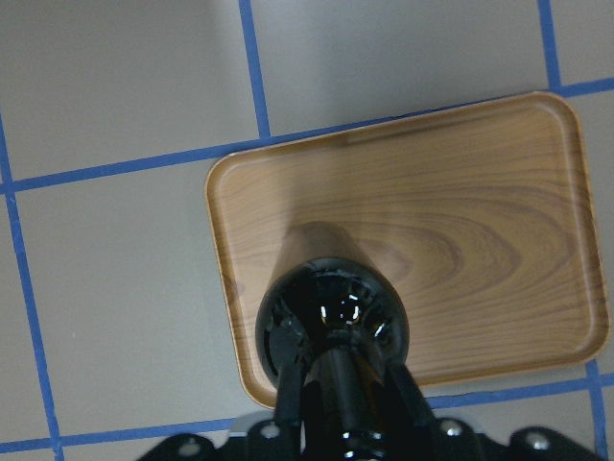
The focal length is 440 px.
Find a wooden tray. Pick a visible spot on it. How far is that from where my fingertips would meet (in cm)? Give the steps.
Where the fingertips would meet: at (343, 391), depth ≈ 16.0 cm
Wooden tray: at (465, 201), depth ≈ 37.0 cm
Ahead = object depth - fingertip depth = 37.0 - 16.0 = 21.0 cm
Right of the fingertips ≈ 11.7 cm
Down from the fingertips ≈ -8.2 cm
Straight-line distance = √(ahead² + right² + down²) = √(21.0² + 11.7² + (-8.2)²) = 25.4 cm
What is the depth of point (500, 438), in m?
0.381
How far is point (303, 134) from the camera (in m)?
0.380
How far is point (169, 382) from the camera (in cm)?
40.1
